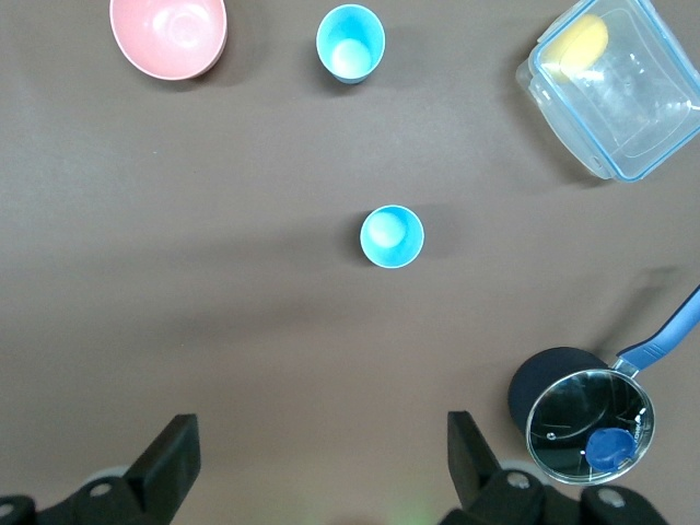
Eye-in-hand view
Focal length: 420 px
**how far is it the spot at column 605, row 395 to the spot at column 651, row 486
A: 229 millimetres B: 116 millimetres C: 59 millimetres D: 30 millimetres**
A: 229 millimetres

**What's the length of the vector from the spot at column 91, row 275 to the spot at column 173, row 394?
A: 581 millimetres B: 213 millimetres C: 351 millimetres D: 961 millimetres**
B: 213 millimetres

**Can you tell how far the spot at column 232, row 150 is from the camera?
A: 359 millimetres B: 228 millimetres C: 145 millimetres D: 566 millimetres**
D: 566 millimetres

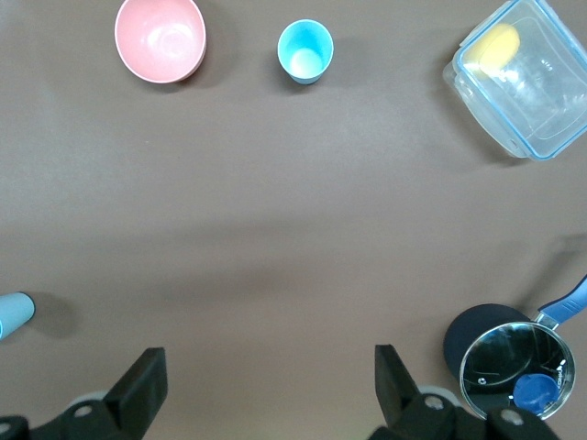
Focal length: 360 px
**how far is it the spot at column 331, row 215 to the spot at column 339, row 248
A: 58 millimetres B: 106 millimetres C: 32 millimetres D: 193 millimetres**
A: 58 millimetres

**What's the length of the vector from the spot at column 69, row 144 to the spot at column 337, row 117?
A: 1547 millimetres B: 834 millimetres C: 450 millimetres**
C: 450 millimetres

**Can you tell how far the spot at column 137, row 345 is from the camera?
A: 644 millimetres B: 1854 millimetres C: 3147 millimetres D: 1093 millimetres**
A: 644 millimetres

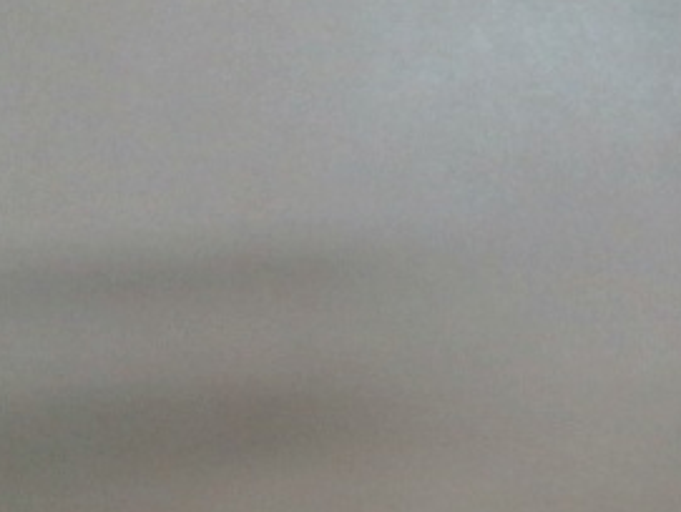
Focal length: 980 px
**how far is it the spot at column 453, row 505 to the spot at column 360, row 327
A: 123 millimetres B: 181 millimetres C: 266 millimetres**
A: 123 millimetres

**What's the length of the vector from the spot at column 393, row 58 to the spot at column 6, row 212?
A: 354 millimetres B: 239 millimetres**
B: 239 millimetres

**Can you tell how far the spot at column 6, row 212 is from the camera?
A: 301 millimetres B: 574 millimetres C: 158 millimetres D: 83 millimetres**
B: 574 millimetres

